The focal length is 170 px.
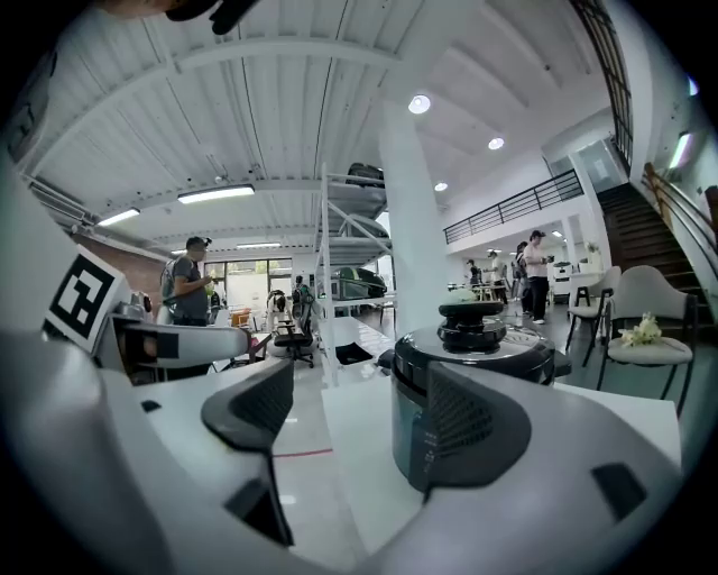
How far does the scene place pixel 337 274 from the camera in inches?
46.54

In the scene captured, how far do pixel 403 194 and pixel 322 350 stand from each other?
245.9 cm

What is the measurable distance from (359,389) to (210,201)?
383.4 centimetres

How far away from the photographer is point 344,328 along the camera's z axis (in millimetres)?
2083

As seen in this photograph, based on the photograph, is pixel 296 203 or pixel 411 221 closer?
pixel 411 221

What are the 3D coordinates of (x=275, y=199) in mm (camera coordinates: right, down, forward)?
(-1553, -1536, 2821)

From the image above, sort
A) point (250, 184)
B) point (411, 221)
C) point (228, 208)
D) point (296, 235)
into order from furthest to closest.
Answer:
point (296, 235)
point (228, 208)
point (250, 184)
point (411, 221)

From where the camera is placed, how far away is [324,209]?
1050 mm

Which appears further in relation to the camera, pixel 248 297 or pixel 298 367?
pixel 248 297

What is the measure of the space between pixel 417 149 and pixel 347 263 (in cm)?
137.2

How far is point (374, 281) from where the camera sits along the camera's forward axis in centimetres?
121.0

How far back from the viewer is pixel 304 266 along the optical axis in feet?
16.50

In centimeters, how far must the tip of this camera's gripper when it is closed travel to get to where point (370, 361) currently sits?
110.0

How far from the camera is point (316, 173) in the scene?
2.30 meters

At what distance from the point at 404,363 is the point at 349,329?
1.89 metres

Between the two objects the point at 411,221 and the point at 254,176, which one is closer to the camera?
the point at 411,221

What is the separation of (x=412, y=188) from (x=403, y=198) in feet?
0.32

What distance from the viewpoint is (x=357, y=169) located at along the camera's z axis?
1174 millimetres

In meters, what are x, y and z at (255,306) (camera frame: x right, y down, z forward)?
(-3.036, 0.733, 4.530)

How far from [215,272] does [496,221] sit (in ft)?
30.79

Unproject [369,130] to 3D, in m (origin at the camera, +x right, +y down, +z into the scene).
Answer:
(0.133, -1.747, 1.587)

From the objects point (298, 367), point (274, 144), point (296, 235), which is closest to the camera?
point (274, 144)

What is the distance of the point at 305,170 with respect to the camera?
2181 millimetres

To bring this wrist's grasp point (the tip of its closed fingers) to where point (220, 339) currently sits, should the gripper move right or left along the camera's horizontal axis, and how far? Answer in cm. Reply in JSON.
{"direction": "left", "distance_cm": 10.4}

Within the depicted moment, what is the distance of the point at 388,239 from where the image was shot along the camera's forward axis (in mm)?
1187

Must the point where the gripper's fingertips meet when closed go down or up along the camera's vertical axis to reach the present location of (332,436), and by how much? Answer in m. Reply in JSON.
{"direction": "down", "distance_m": 0.303}

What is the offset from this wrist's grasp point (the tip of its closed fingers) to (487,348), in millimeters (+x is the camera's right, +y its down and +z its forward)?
(171, 33, 70)
